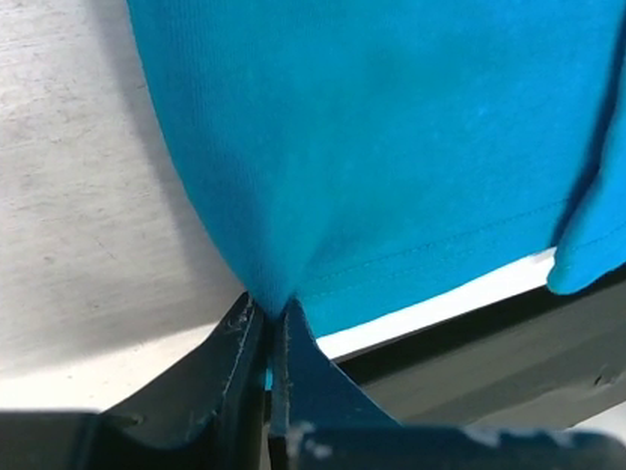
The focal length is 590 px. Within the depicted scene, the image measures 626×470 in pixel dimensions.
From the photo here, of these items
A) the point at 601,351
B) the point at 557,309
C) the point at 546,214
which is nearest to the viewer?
the point at 546,214

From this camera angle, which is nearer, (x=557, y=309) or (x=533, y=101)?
(x=533, y=101)

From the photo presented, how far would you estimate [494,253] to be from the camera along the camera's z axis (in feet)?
0.602

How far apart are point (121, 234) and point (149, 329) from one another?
3.1cm

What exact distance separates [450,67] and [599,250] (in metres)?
0.109

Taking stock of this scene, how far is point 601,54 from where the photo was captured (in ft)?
0.483

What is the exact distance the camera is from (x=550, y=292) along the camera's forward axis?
8.74 inches

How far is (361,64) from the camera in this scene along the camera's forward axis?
118 mm

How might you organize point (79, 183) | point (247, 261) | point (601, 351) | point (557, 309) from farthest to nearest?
point (601, 351), point (557, 309), point (247, 261), point (79, 183)

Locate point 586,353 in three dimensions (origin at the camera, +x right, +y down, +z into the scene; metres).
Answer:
(0.127, 0.055, 0.279)

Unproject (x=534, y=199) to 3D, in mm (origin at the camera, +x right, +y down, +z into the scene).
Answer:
(64, -10, 174)

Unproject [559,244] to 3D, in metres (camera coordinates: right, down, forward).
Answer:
(0.080, 0.003, 0.196)

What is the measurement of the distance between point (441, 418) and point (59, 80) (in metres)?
0.214

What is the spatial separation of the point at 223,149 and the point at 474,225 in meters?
0.084

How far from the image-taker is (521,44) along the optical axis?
13.3 cm

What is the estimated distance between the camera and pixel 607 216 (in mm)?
191

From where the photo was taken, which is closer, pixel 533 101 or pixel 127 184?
pixel 127 184

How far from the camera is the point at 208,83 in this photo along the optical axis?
0.105 metres

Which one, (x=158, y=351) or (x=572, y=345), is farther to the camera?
(x=572, y=345)

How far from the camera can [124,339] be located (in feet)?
0.455

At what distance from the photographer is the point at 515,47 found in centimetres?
13.3

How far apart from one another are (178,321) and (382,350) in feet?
0.261
